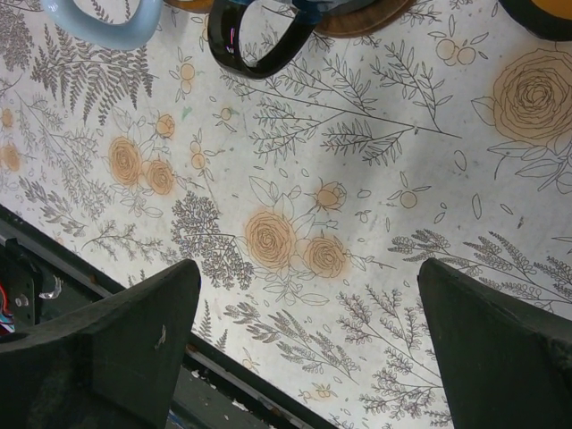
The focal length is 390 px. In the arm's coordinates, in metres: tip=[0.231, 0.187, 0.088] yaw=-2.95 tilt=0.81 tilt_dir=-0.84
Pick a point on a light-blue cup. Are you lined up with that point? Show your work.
Light-blue cup: pixel (127, 36)
Where the gripper would land, going straight down: (380, 224)
Error right in the image ≈ -0.140 m
Error up in the image ≈ 0.109 m
Image right, in the arm's axes = (cos(yaw), sin(yaw)) = (cos(-2.95), sin(-2.95)) = (-0.982, -0.190)
Image up, in the arm's axes = (-sin(yaw), cos(yaw)) = (0.190, -0.982)
Move = error right × image right + error up × image up = -0.140 × (-0.982, -0.190) + 0.109 × (0.190, -0.982) = (0.158, -0.080) m
Target = tip + move = (0.231, 0.187) + (0.158, -0.080) = (0.389, 0.107) m
Length of the move = √(0.158² + (-0.080)²) = 0.177 m
Lined up (within 0.02 m)? 0.177 ≥ 0.02, so no
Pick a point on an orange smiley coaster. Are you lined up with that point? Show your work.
Orange smiley coaster: pixel (561, 20)
Where the gripper would land, going straight down: (380, 224)
Error right in the image ≈ 0.079 m
Error up in the image ≈ 0.098 m
Image right, in the arm's axes = (cos(yaw), sin(yaw)) = (cos(-2.95), sin(-2.95)) = (-0.982, -0.190)
Image up, in the arm's axes = (-sin(yaw), cos(yaw)) = (0.190, -0.982)
Move = error right × image right + error up × image up = 0.079 × (-0.982, -0.190) + 0.098 × (0.190, -0.982) = (-0.059, -0.111) m
Target = tip + move = (0.231, 0.187) + (-0.059, -0.111) = (0.172, 0.076) m
Length of the move = √((-0.059)² + (-0.111)²) = 0.126 m
Lined up (within 0.02 m)? 0.126 ≥ 0.02, so no
